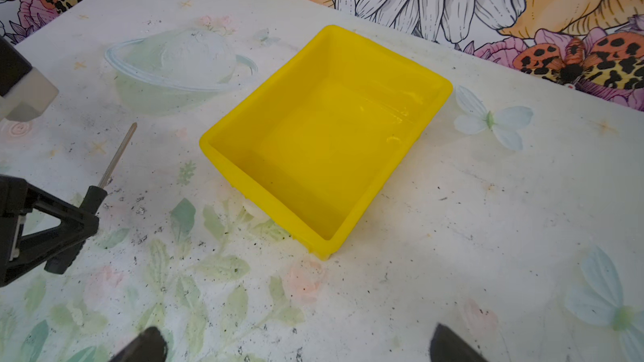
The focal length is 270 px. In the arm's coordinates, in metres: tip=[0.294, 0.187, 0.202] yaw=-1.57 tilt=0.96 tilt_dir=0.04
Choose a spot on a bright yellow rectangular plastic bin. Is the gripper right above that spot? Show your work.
Bright yellow rectangular plastic bin: at (309, 146)
Going straight down, the gripper lands at: (304, 337)
Offset right in the image: about 0.011 m
Offset up in the image: about 0.205 m
Image right, in the arm's axes = (cos(yaw), sin(yaw)) = (cos(-1.57), sin(-1.57)) = (0.001, -1.000)
Image up, in the arm's axes = (-sin(yaw), cos(yaw)) = (1.000, 0.001)
Move = offset right * image right + offset up * image up = 0.011 * (0.001, -1.000) + 0.205 * (1.000, 0.001) = (0.205, -0.011) m
Goal = tip + move = (0.294, 0.187) + (0.205, -0.011) = (0.499, 0.176) m
Distance to move = sqrt(0.205^2 + (-0.011)^2) = 0.205 m
Lined up (within 0.02 m)? 0.205 >= 0.02, so no
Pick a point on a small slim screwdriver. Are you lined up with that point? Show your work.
Small slim screwdriver: at (57, 264)
Going straight down, the gripper lands at: (304, 337)
Offset right in the image: about -0.201 m
Offset up in the image: about 0.050 m
Image right, in the arm's axes = (cos(yaw), sin(yaw)) = (cos(-1.57), sin(-1.57)) = (0.001, -1.000)
Image up, in the arm's axes = (-sin(yaw), cos(yaw)) = (1.000, 0.001)
Move = offset right * image right + offset up * image up = -0.201 * (0.001, -1.000) + 0.050 * (1.000, 0.001) = (0.050, 0.201) m
Goal = tip + move = (0.294, 0.187) + (0.050, 0.201) = (0.344, 0.388) m
Distance to move = sqrt(0.050^2 + 0.201^2) = 0.207 m
Lined up (within 0.02 m)? 0.207 >= 0.02, so no
